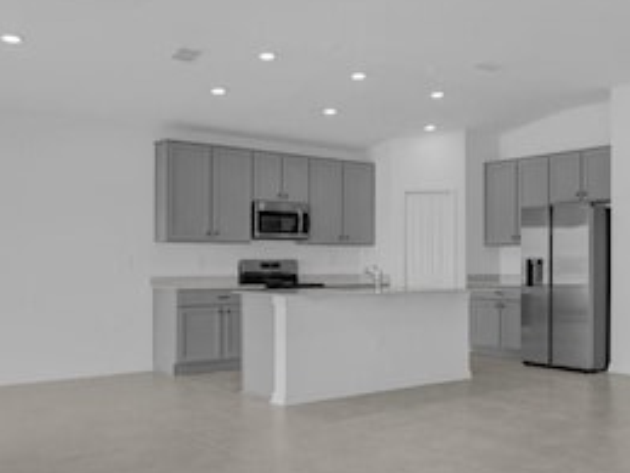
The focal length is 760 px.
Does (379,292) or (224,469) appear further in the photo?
(379,292)

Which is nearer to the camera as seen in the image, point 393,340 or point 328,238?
point 393,340

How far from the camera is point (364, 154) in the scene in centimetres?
1022

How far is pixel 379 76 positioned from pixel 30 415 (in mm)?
3830

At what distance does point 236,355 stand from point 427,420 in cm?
343

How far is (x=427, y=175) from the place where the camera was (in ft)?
31.1

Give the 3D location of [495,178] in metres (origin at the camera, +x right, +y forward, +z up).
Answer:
(2.20, 8.97, 0.70)

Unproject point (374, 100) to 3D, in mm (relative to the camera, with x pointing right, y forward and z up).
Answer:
(612, 7440, 1314)

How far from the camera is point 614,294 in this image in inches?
272

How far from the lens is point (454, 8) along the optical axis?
4.77 m

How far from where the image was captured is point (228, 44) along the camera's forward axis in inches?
224

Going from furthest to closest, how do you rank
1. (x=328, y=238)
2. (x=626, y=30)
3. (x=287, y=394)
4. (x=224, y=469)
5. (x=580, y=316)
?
(x=328, y=238) → (x=580, y=316) → (x=287, y=394) → (x=626, y=30) → (x=224, y=469)

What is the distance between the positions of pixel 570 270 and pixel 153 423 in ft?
14.3

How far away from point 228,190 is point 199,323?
5.23ft

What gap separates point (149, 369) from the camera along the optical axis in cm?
842

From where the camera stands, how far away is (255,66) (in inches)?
246

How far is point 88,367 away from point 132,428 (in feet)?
9.58

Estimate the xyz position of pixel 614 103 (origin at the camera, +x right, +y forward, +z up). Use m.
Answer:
(2.85, 6.92, 1.27)

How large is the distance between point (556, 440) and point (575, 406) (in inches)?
45.6

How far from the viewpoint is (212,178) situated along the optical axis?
28.3ft

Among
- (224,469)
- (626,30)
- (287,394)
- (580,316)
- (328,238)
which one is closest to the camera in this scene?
(224,469)

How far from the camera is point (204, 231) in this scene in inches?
338

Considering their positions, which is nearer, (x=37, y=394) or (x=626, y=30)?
(x=626, y=30)
